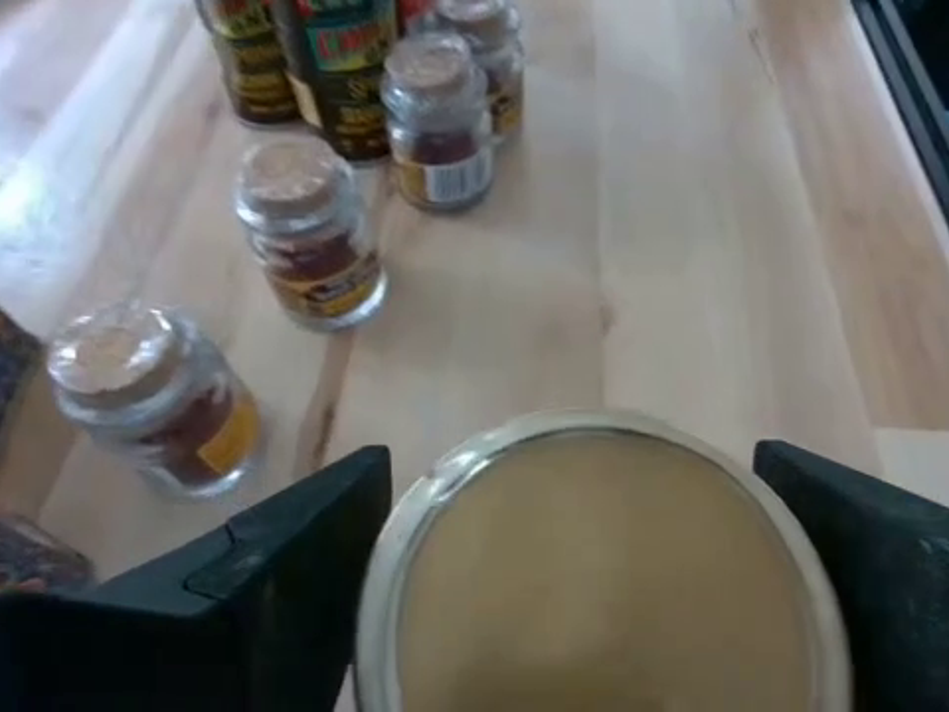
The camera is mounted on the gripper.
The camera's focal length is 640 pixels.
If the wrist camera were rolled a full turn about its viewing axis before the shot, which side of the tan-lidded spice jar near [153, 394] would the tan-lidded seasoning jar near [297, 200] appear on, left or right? right
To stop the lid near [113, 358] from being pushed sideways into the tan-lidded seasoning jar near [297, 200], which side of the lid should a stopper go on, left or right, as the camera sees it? right
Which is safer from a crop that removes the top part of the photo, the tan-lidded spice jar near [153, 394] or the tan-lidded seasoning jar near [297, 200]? the tan-lidded spice jar
